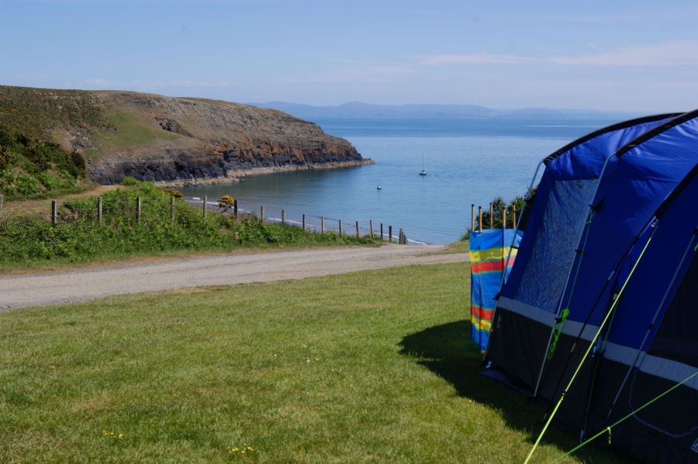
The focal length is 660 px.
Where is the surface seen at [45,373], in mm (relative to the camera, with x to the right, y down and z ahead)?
(-3704, 1727, 8039)

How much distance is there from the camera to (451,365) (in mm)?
8461

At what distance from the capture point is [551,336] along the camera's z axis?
6785 millimetres

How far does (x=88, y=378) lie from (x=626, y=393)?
593 centimetres

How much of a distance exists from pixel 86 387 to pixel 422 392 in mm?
3782

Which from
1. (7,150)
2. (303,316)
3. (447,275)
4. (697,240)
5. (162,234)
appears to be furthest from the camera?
(7,150)

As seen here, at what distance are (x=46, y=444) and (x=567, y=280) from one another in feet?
16.9

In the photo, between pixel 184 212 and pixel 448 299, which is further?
pixel 184 212

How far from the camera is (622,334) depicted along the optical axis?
237 inches

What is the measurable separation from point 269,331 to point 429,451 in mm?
5119

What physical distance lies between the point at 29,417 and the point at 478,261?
5658 millimetres

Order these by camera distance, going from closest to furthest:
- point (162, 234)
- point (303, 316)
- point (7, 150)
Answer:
point (303, 316) < point (162, 234) < point (7, 150)

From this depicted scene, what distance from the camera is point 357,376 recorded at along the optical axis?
7859 millimetres

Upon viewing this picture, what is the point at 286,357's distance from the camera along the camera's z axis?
8.80 meters

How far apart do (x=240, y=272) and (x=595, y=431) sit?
1616 centimetres

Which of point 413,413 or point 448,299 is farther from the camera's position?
point 448,299

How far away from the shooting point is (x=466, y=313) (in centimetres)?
1151

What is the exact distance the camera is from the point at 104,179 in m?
73.6

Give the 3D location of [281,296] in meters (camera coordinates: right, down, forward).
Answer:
(-1.53, 1.46, 14.83)

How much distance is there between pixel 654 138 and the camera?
6387mm

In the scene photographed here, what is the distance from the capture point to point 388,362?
847 cm

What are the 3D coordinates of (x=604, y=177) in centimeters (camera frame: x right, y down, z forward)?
(256, -55, 659)
